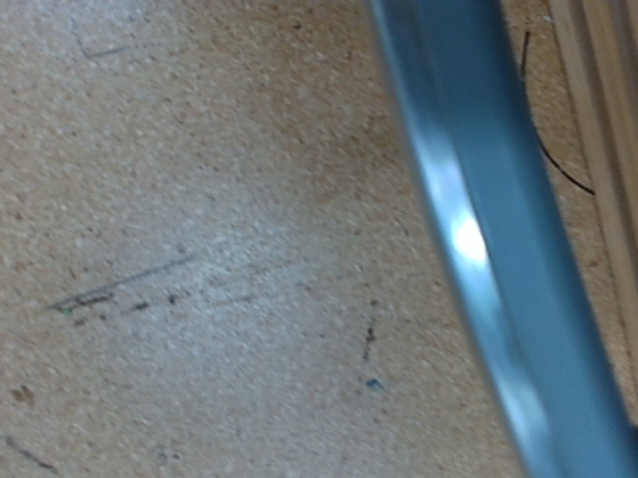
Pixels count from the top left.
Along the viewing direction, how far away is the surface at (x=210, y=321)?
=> 0.254 meters
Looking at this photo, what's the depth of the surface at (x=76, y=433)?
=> 0.251 meters
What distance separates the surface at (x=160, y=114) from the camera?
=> 0.242 meters
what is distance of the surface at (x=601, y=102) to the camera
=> 0.250 meters
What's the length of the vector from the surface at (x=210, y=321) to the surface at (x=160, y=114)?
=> 0.086 meters
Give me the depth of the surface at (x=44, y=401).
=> 0.247 meters
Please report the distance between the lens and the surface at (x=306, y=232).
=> 0.256 meters
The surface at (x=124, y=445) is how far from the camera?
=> 0.254 meters
